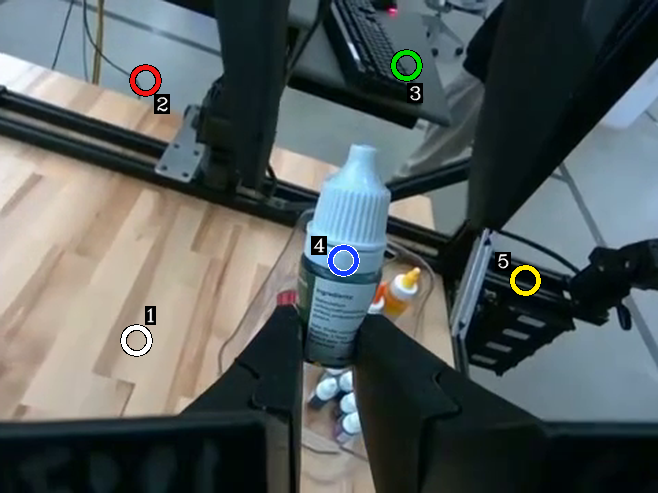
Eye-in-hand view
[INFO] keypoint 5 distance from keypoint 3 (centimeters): 50.4
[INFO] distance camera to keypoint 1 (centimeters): 44.1
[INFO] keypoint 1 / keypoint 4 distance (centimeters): 41.7
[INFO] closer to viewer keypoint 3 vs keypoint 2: keypoint 3
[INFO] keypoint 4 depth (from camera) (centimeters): 8.9
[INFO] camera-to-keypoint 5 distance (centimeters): 73.1
